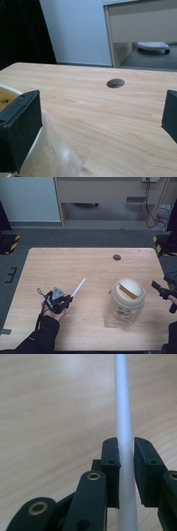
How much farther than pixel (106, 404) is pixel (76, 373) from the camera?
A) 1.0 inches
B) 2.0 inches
B)
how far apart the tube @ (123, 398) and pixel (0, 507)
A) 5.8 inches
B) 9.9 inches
A)
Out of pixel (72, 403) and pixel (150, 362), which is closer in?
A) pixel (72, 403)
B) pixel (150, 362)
A)
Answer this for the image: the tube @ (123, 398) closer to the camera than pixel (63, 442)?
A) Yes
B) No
A)
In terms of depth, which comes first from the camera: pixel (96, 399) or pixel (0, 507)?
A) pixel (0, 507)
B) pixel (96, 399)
A)
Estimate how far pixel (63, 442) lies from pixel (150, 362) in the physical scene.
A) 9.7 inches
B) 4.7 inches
A)
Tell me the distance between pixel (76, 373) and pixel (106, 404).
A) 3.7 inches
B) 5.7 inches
A)
